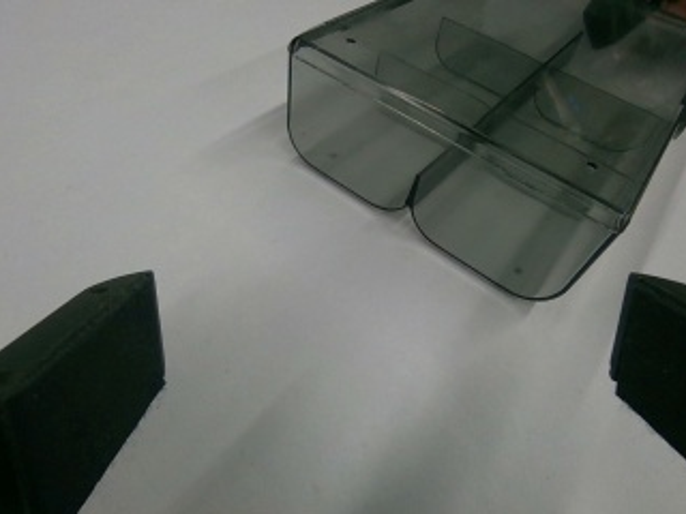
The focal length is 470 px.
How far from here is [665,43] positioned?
22.1 centimetres

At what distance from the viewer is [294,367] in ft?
0.462

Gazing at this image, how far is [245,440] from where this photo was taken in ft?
0.413

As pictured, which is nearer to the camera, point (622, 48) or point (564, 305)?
point (564, 305)

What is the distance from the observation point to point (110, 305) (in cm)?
7.5

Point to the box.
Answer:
(489, 138)

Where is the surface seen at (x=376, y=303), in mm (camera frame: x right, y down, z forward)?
(11, 16, 160)

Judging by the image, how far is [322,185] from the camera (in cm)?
19.3

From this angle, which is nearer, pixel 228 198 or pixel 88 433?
pixel 88 433

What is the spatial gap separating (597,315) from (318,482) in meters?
0.116

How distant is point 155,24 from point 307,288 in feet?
0.634

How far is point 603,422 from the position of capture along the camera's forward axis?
142mm

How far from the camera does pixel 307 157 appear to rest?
19.6cm

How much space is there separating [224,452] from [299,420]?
0.022 meters

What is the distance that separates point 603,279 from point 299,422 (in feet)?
0.427

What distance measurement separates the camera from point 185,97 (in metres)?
0.218

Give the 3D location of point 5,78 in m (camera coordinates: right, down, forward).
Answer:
(-0.153, -0.081, 0.210)

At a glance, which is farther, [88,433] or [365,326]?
[365,326]
